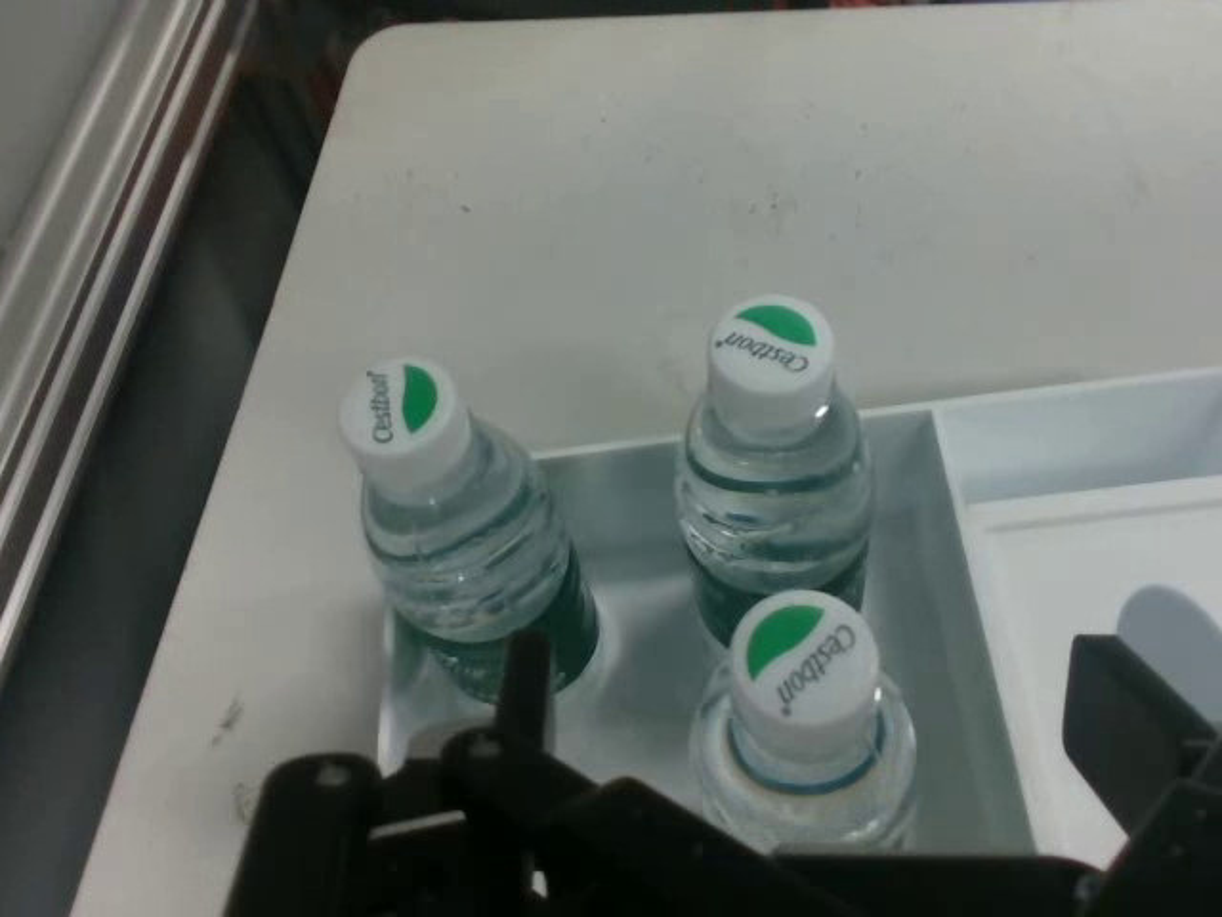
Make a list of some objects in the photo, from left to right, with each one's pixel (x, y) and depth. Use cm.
clear plastic water bottle: [468, 543], 32.8 cm
clear plastic water bottle: [774, 484], 31.9 cm
clear plastic water bottle: [800, 738], 24.5 cm
white plastic tray: [1011, 528], 37.3 cm

